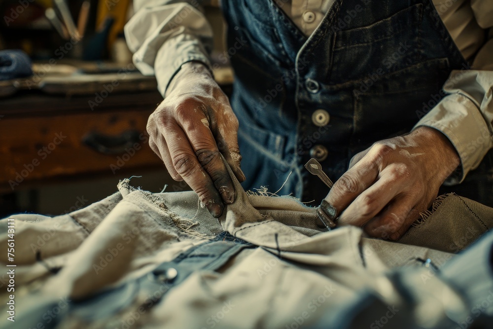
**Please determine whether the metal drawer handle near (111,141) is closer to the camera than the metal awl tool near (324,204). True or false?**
false

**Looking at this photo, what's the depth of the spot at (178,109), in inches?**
24.0 inches

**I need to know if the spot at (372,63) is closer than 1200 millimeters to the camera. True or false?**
true

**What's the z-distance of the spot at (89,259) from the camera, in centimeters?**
47.1 centimeters

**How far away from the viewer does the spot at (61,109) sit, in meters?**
0.978 meters

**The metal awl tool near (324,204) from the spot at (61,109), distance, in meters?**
0.563 meters

